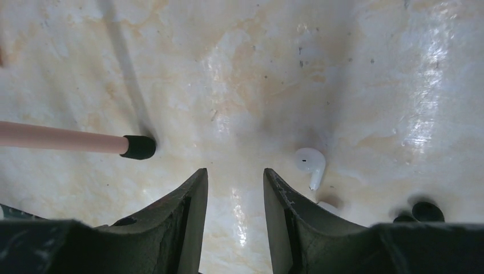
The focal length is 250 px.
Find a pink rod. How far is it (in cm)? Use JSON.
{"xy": [20, 135], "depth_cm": 13.3}
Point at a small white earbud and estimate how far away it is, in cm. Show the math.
Location: (310, 159)
Edges: (302, 148), (321, 179)
Size in pixels = sqrt((321 - 302)^2 + (179 - 148)^2) = 36 px
Real size ≈ 2.4 cm
Distance from the camera = focal length * real size / size in pixels = 250 * 2.4 / 36 = 16.7 cm
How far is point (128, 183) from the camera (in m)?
0.255
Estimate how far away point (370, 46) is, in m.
0.119
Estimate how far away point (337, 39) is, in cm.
12.4
